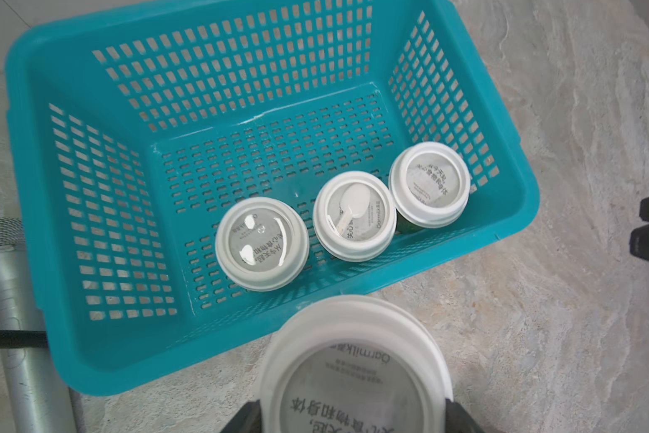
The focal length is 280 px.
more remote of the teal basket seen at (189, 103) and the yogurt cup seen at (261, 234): the teal basket
